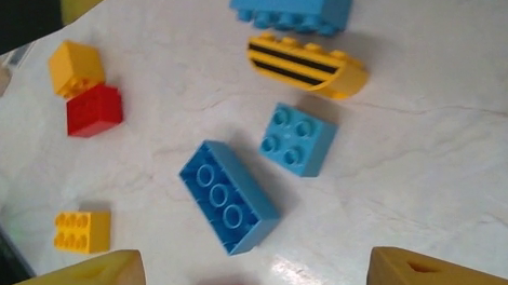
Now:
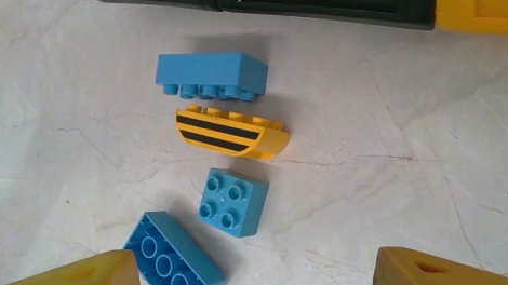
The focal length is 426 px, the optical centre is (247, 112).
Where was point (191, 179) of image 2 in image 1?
[255, 113]
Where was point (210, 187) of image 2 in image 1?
[276, 121]
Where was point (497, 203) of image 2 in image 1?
out of view
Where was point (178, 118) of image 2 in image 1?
[250, 45]
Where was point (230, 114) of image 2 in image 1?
[308, 46]
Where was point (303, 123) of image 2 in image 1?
[385, 65]
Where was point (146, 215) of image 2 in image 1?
[205, 143]
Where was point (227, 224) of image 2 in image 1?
[290, 161]
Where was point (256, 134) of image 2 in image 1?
[334, 68]
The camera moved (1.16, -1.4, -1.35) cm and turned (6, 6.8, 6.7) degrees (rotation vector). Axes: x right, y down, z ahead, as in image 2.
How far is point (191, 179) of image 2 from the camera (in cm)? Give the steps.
Match in image 1: (255, 113)
Lens distortion: small
With the camera's turn undone = (255, 113) rotated by (-6, -6.8, -6.7) degrees = (207, 160)
Parallax in y = 160 - 179 = -19 px
Pixels from centre = 160 - 112 = 48 px
Depth = (focal length * move down - pixels from centre * move ahead) / parallax = (426 * (-1.4) - 48 * (-1.35)) / (-19) = (-596.4 - (-64.8)) / (-19) = -531.6 / (-19) = 28.0 cm
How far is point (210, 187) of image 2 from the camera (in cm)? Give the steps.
Match in image 1: (276, 121)
Lens distortion: small
With the camera's turn undone = (276, 121) rotated by (-6, -6.8, -6.7) degrees = (229, 165)
Parallax in y = 165 - 187 = -22 px
Pixels from centre = 165 - 112 = 53 px
Depth = (focal length * move down - pixels from centre * move ahead) / parallax = (426 * (-1.4) - 53 * (-1.35)) / (-22) = (-596.4 - (-71.55)) / (-22) = -524.85 / (-22) = 23.9 cm
